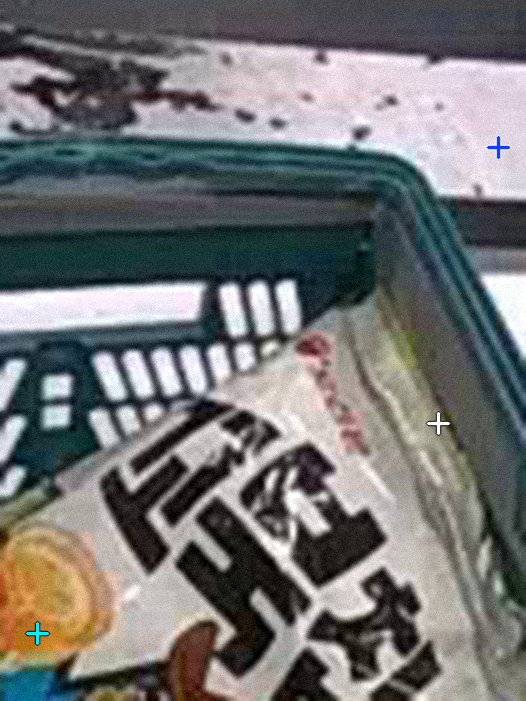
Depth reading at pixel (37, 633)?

About 0.273 m

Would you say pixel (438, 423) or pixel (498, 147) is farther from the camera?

Pixel (498, 147)

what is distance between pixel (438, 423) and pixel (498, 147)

About 1.794 m

